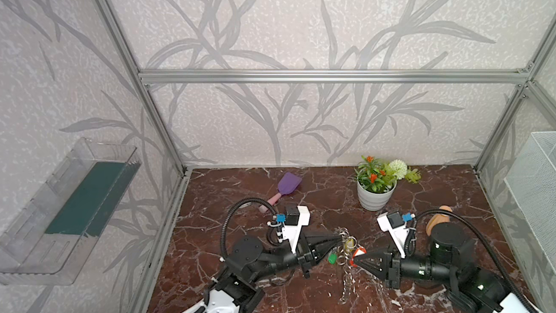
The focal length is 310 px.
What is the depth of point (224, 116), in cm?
109.0
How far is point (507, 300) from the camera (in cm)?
51.5
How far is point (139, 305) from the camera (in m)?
0.914
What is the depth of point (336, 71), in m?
0.970
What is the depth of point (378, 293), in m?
0.910
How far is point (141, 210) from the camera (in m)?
1.015
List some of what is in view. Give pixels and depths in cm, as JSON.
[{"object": "purple pink toy spatula", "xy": [288, 182], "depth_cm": 117.5}, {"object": "white pot with flowers", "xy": [376, 182], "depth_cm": 99.2}]
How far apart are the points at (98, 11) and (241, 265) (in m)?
0.765
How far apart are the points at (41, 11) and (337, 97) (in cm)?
75.3
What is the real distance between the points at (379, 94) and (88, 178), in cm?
86.3
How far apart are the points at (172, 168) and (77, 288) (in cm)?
57.7
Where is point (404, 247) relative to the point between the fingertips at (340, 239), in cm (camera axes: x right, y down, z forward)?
11.7, 0.5, -6.7
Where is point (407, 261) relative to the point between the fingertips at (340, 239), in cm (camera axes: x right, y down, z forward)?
12.6, 3.4, -6.0
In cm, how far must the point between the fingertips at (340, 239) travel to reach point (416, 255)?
15.6
